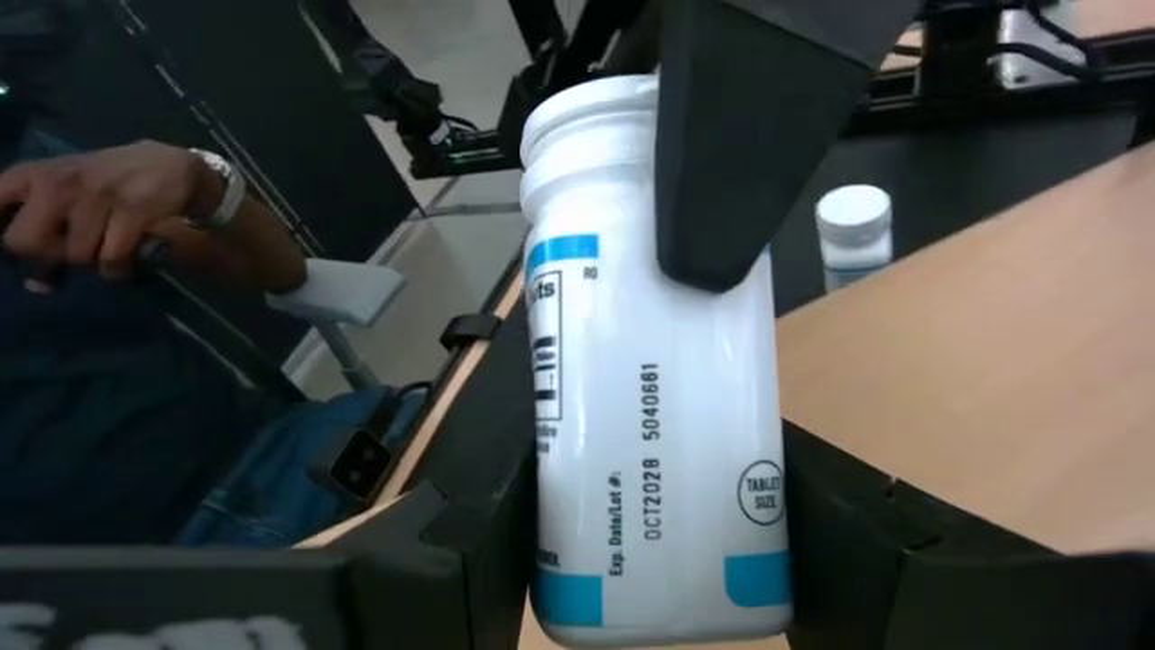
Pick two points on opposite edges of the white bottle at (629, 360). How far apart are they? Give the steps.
Real size ≈ 3.6 cm
Opposite edges: (534, 366), (775, 352)
Apparent size = √((775 − 534)² + (366 − 352)²) = 241 px
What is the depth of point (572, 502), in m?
0.08
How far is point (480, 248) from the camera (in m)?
2.36
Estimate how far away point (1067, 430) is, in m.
0.15
